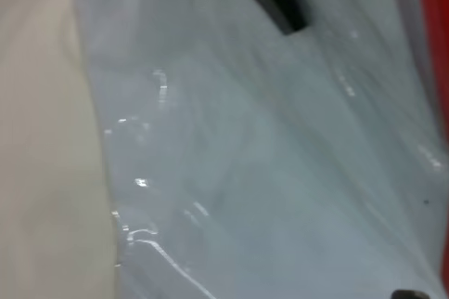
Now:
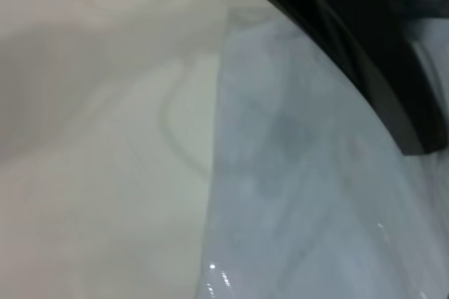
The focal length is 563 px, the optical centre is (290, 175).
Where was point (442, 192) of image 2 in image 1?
[389, 98]
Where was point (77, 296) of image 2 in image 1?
[25, 248]
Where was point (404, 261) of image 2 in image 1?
[355, 173]
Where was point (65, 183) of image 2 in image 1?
out of view
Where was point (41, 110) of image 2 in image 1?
out of view
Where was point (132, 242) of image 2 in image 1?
[75, 186]
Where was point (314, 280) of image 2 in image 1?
[266, 204]
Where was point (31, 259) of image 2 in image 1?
out of view
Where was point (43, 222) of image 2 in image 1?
out of view
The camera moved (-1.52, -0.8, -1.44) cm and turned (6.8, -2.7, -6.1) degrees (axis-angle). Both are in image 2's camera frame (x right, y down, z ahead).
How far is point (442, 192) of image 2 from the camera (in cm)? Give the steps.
Same point in image 1: (389, 98)
Lens distortion: small
Without the rotation = (389, 98) rotated by (-6.8, 2.7, 6.1) degrees = (420, 177)
Shift in x = 420 - 442 = -22 px
Pixels from centre = 420 - 290 = 130 px
Depth = (focal length * move right - pixels from centre * move ahead) / shift = (563 * (-1.52) - 130 * (-1.44)) / (-22) = (-855.76 - (-187.2)) / (-22) = -668.56 / (-22) = 30.4 cm
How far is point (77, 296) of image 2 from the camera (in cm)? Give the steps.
Same point in image 1: (25, 248)
Lens distortion: small
Without the rotation = (25, 248) rotated by (-6.8, 2.7, 6.1) degrees = (42, 287)
Shift in x = 42 - 77 = -35 px
Pixels from centre = 42 - 290 = -248 px
Depth = (focal length * move right - pixels from centre * move ahead) / shift = (563 * (-1.52) - (-248) * (-1.44)) / (-35) = (-855.76 - 357.12) / (-35) = -1212.88 / (-35) = 34.7 cm
